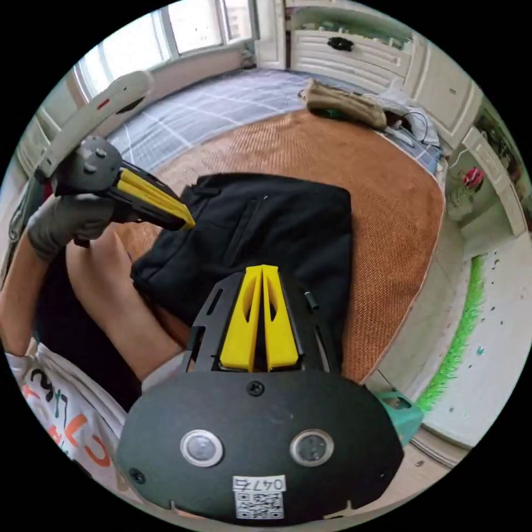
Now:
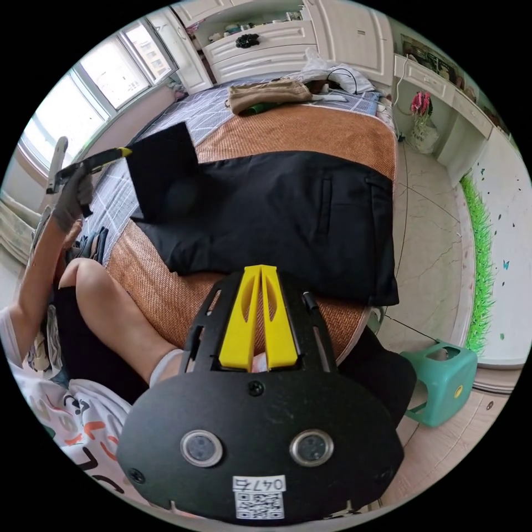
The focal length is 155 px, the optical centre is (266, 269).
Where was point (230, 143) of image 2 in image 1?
[297, 137]
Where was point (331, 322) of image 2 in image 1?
[349, 368]
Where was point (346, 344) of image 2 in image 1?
hidden
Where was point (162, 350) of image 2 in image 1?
[167, 351]
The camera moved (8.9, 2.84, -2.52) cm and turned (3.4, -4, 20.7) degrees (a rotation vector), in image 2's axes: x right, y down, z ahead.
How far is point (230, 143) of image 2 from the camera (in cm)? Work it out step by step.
Same point in image 1: (297, 137)
Lens distortion: too large to triangulate
Estimated depth ≈ 38.2 cm
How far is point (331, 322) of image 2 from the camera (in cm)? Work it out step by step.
Same point in image 1: (349, 368)
Lens distortion: too large to triangulate
Estimated depth ≈ 18.0 cm
